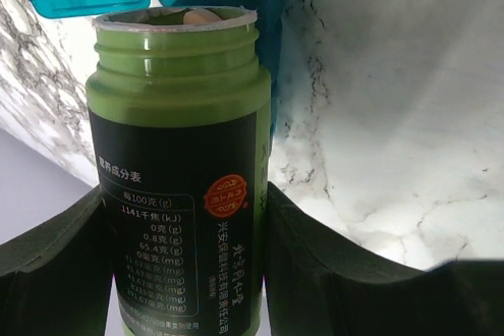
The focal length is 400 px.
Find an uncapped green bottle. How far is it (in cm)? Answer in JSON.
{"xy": [180, 118], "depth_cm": 9.0}
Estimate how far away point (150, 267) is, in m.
0.108
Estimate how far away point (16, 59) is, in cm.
33.1
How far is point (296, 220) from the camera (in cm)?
9.7
